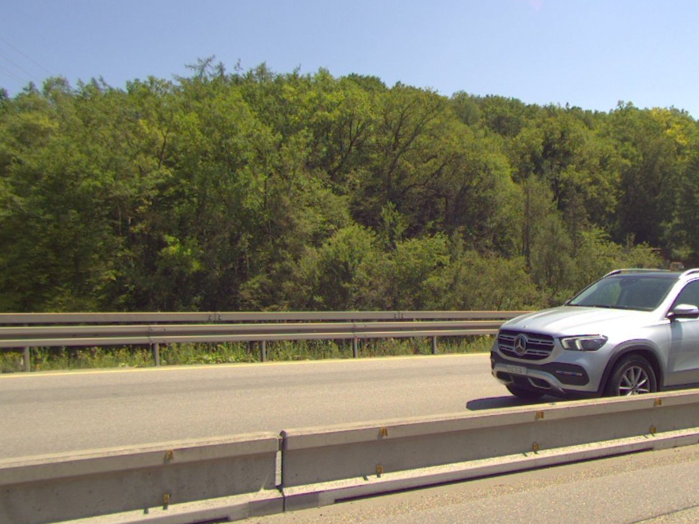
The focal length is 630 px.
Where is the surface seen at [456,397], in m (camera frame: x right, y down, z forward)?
(1.41, 1.71, 8.09)

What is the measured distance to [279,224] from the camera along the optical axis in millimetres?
55288

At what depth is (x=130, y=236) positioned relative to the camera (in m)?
66.3

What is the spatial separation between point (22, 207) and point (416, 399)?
54.4 m

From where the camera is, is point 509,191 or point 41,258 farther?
point 509,191

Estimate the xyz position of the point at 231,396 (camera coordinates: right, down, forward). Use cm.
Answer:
(-148, 164, 803)

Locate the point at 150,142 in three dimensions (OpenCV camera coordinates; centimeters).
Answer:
(-1914, -1111, 6343)

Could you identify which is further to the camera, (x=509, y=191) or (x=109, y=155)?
(x=509, y=191)

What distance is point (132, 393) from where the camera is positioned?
8343 mm

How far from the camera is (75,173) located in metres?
58.3

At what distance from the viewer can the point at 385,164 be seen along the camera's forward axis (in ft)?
218

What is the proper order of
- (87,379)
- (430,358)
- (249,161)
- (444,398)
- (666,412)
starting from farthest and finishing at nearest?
(249,161)
(430,358)
(87,379)
(444,398)
(666,412)

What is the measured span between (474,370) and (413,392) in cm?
248

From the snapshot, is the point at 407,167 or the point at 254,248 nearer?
the point at 254,248

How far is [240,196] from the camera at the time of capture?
5868 cm

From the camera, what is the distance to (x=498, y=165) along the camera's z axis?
79.2 meters

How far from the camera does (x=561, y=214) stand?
219ft

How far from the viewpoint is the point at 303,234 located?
56655mm

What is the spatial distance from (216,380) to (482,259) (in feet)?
148

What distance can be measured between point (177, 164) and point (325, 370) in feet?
187

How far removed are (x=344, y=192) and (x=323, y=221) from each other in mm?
4317

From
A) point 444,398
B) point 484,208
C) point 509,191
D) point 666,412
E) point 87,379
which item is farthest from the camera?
point 509,191

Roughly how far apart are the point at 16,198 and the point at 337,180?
30.4 metres
